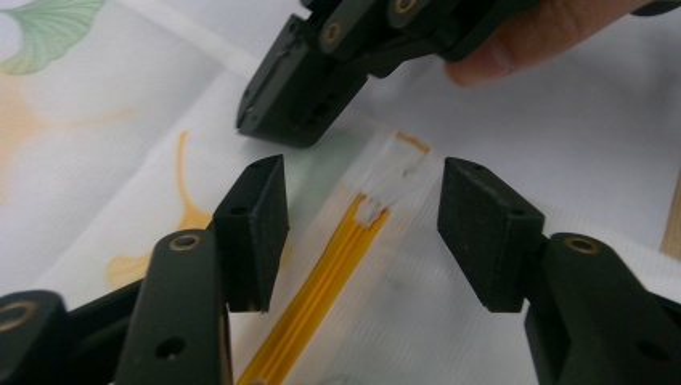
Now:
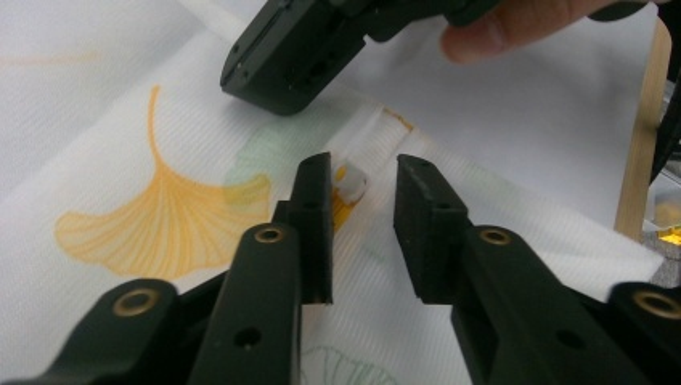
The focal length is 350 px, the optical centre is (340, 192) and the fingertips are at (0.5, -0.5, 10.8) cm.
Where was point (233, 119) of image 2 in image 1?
[252, 156]
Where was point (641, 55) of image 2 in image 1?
out of view
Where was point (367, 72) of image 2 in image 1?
[380, 96]
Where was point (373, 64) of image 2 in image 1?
[386, 89]
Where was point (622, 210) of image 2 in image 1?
[670, 232]
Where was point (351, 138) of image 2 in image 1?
[368, 166]
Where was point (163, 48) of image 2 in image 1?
[188, 95]
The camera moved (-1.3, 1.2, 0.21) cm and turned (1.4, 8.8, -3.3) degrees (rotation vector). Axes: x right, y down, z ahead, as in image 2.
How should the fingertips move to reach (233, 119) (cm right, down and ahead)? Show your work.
Same point in image 1: (252, 156)
Lens distortion: small
Without the rotation = (252, 156) rotated by (-1.4, -8.8, 3.3) degrees = (195, 156)
Disparity in x = 195 - 233 = -38 px
Pixels from centre = 195 - 340 = -145 px
Depth = (focal length * move right - pixels from centre * move ahead) / disparity = (350 * (-1.3) - (-145) * 0.21) / (-38) = (-455 - (-30.45)) / (-38) = -424.55 / (-38) = 11.2 cm
Right of the camera = (x - centre x) * depth / focal length = (233 - 340) * 11.2 / 350 = -3.4 cm
Down from the camera = (y - centre y) * depth / focal length = (119 - 192) * 11.2 / 350 = -2.3 cm
From the fingertips = (right, down, depth) - fingertips = (-3.4, -2.3, 11.2) - (0.5, -0.5, 10.8) = (-3.9, -1.8, 0.4) cm
Between the fingers? maybe
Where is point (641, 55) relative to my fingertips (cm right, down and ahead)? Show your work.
Same point in image 1: out of view, so can't triangulate
Estimated depth ~ 18.7 cm
Right of the camera = (x - centre x) * depth / focal length = (641 - 340) * 18.7 / 350 = 16.1 cm
Down from the camera = (y - centre y) * depth / focal length = (55 - 192) * 18.7 / 350 = -7.3 cm
From the fingertips = (right, down, depth) - fingertips = (16.1, -7.3, 18.7) - (0.5, -0.5, 10.8) = (15.6, -6.8, 7.9) cm
Between the fingers? no
